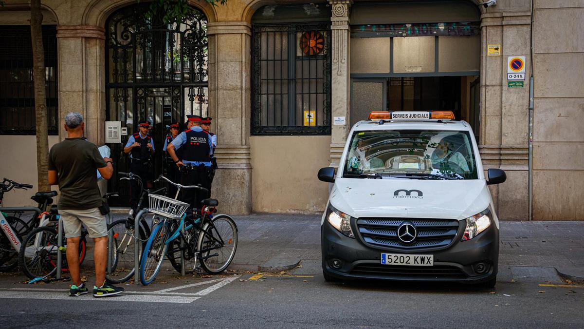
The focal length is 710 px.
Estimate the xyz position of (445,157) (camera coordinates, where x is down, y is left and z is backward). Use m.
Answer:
(-0.08, -1.77, -8.17)

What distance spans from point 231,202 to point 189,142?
3.07 metres

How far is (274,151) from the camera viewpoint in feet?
47.2

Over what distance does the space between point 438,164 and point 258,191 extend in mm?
6835

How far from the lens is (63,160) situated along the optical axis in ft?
23.0

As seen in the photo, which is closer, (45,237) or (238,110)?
(45,237)

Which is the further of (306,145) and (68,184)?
(306,145)

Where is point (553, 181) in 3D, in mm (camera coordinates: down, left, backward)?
(304, -4799, -13016)

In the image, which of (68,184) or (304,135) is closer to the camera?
(68,184)

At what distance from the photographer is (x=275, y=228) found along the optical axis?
12.4 meters

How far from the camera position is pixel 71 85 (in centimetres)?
1465

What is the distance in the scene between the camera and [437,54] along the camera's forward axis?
45.8 feet

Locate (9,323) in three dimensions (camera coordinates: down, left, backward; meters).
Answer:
(1.33, 2.35, -5.90)

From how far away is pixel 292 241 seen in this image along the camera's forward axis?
1084 cm

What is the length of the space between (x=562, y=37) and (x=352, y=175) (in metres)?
6.91

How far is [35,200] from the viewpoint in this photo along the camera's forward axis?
874cm

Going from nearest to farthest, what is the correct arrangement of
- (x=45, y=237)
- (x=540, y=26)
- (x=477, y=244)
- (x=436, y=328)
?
(x=436, y=328) → (x=477, y=244) → (x=45, y=237) → (x=540, y=26)

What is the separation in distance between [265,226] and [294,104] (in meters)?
2.98

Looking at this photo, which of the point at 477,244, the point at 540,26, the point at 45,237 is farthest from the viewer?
the point at 540,26

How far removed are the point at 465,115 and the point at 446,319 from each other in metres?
9.15

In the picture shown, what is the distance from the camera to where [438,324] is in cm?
581

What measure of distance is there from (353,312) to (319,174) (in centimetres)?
236

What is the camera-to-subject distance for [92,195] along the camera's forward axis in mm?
7105
